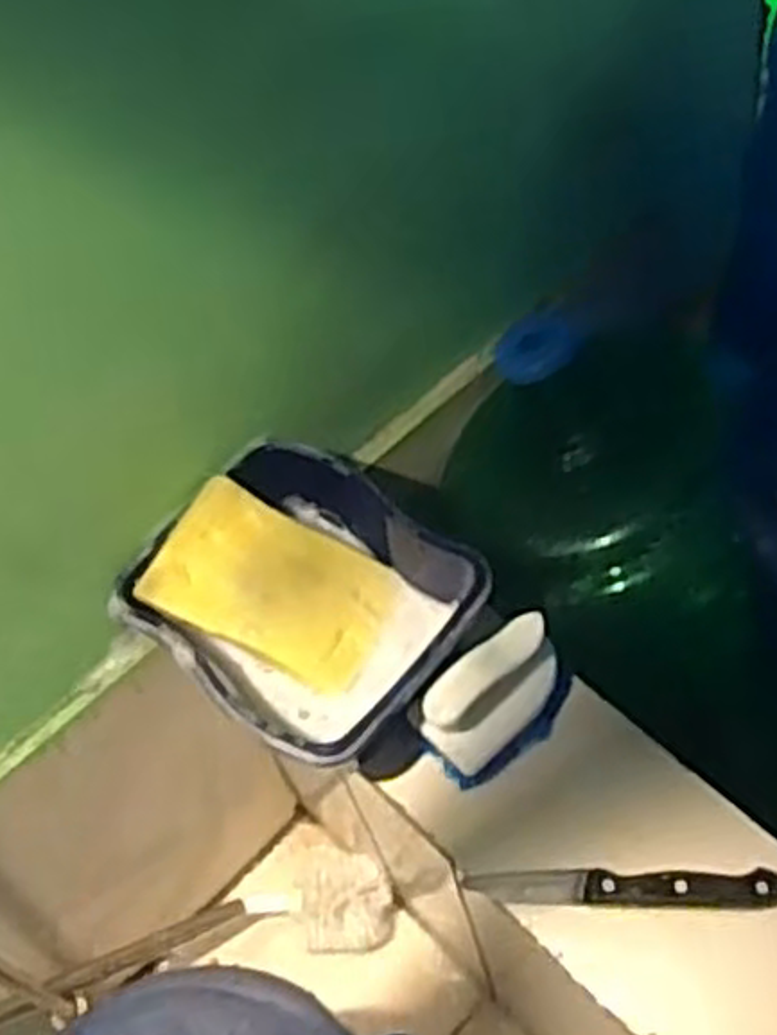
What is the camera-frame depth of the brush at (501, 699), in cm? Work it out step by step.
Edges: (428, 751), (556, 654)
True span across the view ~ 9.7 cm
Span in the image = sqrt((556 - 428)**2 + (751 - 654)**2) = 161 px
Focal length ~ 1160 px
Distance = focal length * true span / span in the image = 1160 * 9.7 / 161 = 69.9 cm
